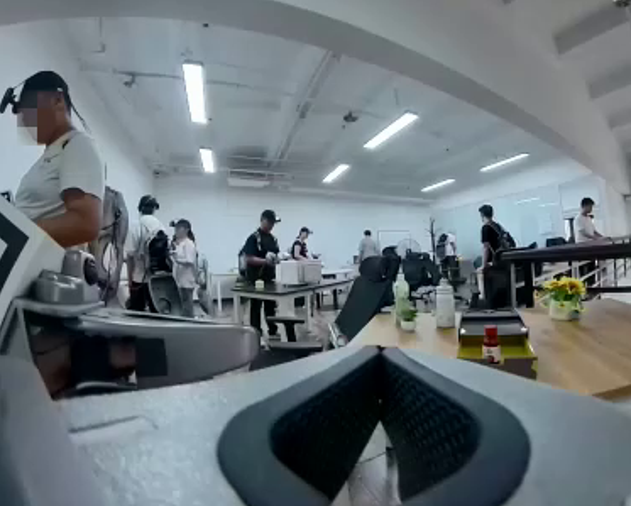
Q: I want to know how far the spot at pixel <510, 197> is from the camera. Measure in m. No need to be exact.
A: approximately 4.49 meters
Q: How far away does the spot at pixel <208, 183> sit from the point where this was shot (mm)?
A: approximately 6181 millimeters
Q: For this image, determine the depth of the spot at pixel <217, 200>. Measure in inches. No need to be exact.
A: approximately 244 inches
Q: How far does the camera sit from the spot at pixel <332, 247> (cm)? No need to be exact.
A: approximately 618 centimeters
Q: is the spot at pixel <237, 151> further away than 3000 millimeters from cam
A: yes
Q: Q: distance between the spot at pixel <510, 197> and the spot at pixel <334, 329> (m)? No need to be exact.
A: approximately 5.37 meters
